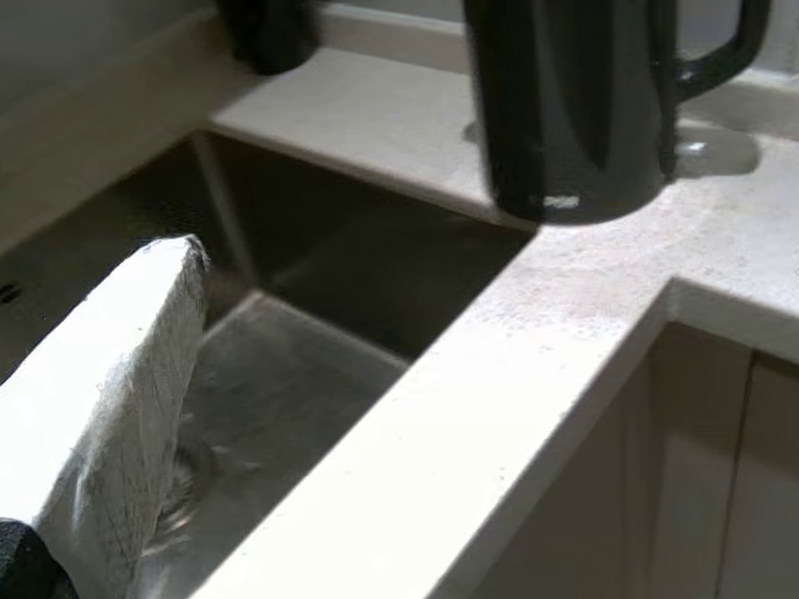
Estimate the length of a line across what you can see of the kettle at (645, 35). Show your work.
Real span ≈ 18.2 cm
Opposite edges: (468, 35), (764, 35)
Apparent span = 764 - 468 = 296 px
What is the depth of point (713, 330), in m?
0.515
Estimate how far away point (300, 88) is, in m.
0.772
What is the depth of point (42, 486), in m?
0.077
